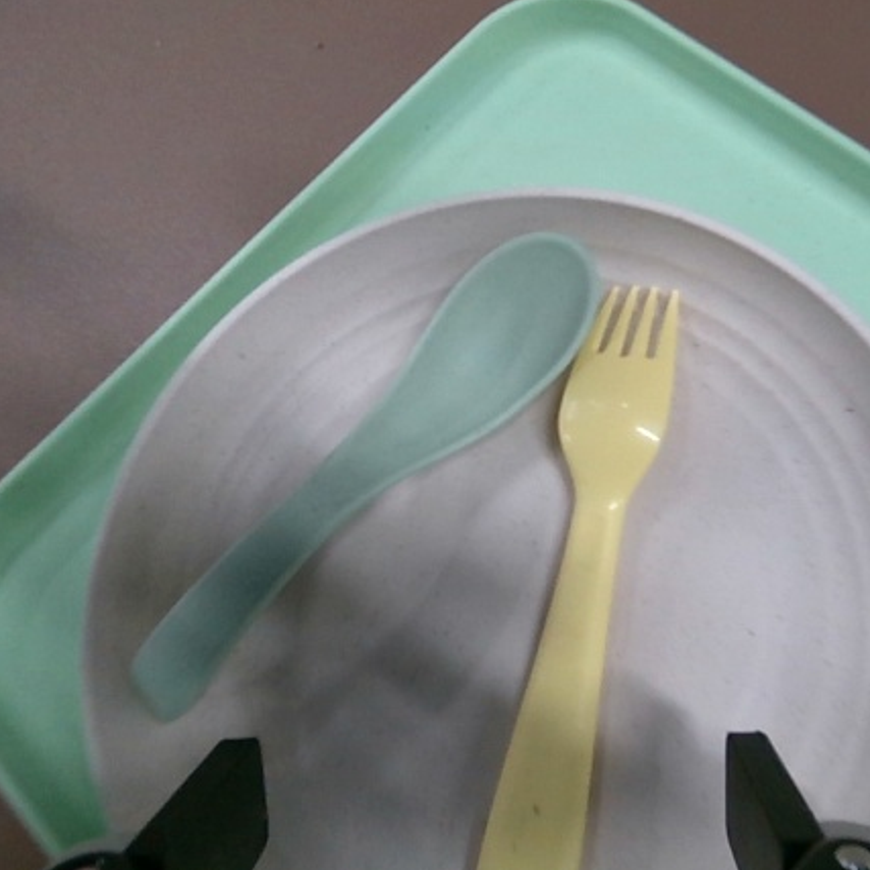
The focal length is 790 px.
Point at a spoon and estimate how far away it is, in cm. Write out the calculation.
Position in the image: (373, 459)
Endpoints: (141, 696), (584, 252)
Size in pixels = √((584 − 141)² + (696 − 252)²) = 627 px
Physical size ≈ 14.6 cm
Depth = focal length × physical size / size in pixels = 790 × 14.6 / 627 = 18.4 cm
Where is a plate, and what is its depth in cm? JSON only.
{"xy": [854, 597], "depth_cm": 18.3}
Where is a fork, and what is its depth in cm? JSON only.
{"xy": [587, 579], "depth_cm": 18.3}
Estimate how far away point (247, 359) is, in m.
0.194
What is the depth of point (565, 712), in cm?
17.4
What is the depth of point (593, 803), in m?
0.176
